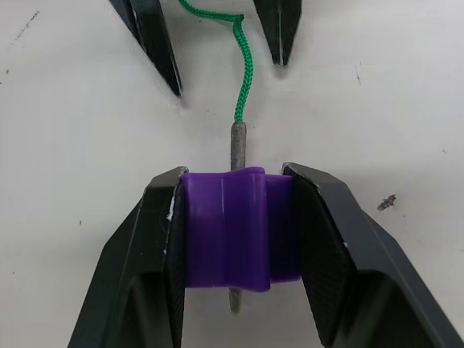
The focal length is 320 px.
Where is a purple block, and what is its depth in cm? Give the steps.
Pixel: (240, 227)
Opposite edges: (237, 170), (242, 288)
Size in pixels = sqrt((242 - 237)^2 + (288 - 170)^2) = 118 px
Actual size ≈ 3.0 cm
Distance from the camera = focal length * actual size / size in pixels = 320 * 3.0 / 118 = 8.1 cm
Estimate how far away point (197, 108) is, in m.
0.11
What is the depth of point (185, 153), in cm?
10.8
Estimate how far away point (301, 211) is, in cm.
8.0
